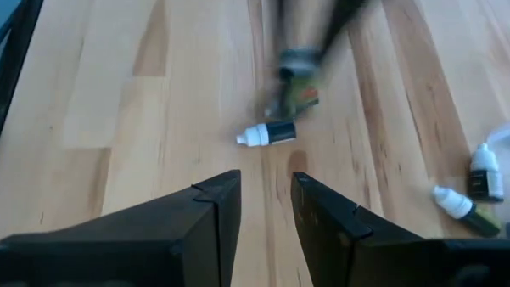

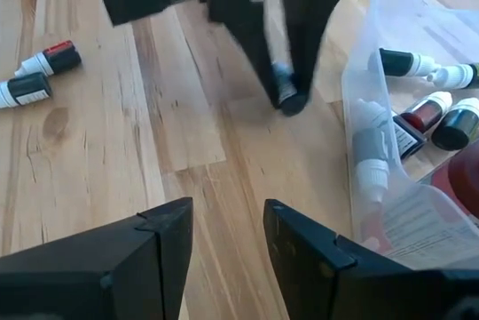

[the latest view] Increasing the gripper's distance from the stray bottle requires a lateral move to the left.
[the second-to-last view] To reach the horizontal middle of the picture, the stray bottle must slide left.
